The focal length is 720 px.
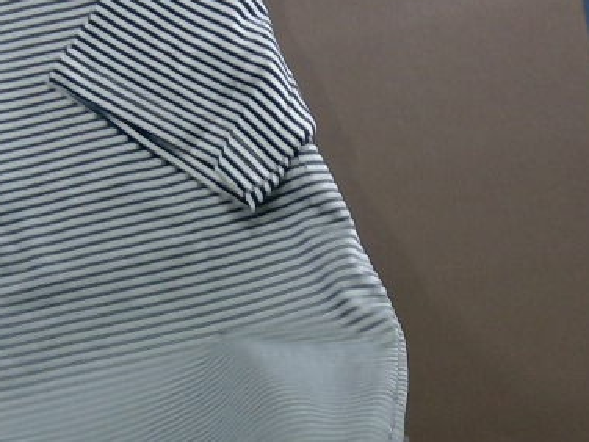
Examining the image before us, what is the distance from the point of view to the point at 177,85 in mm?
439

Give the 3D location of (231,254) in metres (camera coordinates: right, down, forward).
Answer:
(-0.036, 0.020, 0.421)

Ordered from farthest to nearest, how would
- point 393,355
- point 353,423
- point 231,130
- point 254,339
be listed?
point 231,130, point 254,339, point 393,355, point 353,423

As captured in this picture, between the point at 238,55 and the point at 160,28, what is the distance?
5.3 centimetres

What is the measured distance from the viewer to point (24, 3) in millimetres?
482

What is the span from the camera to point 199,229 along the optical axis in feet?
1.393

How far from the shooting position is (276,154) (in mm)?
416

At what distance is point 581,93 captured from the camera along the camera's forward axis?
42.9cm

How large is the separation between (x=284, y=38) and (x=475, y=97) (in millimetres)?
123

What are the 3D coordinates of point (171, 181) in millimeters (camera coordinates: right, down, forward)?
(-71, -23, 431)

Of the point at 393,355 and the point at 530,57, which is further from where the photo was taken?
the point at 530,57

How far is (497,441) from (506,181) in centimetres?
15.2

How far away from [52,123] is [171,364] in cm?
16.5

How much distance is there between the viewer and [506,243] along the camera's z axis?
42.1cm

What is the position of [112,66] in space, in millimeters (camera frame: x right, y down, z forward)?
(-108, -91, 448)

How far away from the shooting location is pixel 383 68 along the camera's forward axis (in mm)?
448

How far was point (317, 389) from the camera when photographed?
13.58 inches

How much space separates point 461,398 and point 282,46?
24.0 centimetres

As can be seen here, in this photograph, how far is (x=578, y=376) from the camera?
403 mm

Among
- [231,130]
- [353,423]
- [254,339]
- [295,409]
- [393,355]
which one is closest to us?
[353,423]

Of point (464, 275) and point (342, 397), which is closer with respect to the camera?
point (342, 397)

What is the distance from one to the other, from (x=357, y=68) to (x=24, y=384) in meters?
0.270

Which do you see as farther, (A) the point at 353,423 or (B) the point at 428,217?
(B) the point at 428,217
